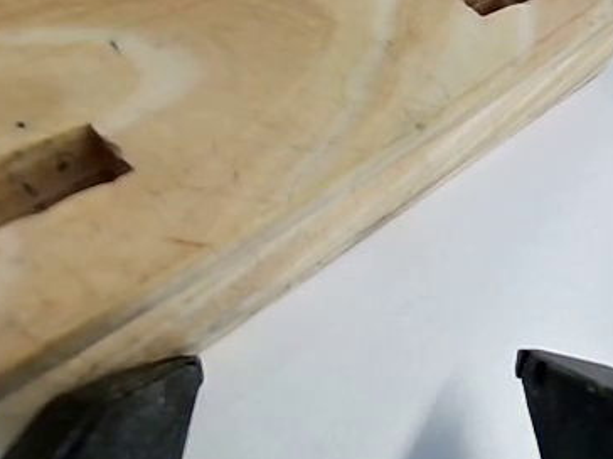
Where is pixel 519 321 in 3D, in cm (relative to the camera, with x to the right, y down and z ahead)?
(5.5, 2.3, 12.4)

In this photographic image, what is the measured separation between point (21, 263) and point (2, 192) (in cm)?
2.2

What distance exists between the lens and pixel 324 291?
124 mm

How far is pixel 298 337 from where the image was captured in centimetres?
11.6

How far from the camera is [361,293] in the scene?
12.5 centimetres

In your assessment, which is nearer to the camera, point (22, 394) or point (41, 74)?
point (22, 394)

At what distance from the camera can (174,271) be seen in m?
0.090

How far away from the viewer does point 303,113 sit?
0.116 metres

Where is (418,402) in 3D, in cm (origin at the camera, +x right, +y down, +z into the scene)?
(2.5, 3.9, 10.8)

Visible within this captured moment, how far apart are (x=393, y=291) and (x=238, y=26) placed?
0.235 ft

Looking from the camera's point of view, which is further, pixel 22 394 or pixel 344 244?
pixel 344 244

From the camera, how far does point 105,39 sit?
125 mm

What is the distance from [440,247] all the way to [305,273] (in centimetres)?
4.0

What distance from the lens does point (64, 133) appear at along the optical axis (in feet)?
0.351

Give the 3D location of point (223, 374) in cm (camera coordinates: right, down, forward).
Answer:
(-1.8, 3.1, 10.9)

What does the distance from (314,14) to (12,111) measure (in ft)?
0.231

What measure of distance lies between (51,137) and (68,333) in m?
0.041

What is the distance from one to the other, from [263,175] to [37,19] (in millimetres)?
64

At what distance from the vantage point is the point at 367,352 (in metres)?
0.115

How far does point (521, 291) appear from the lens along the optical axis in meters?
0.130
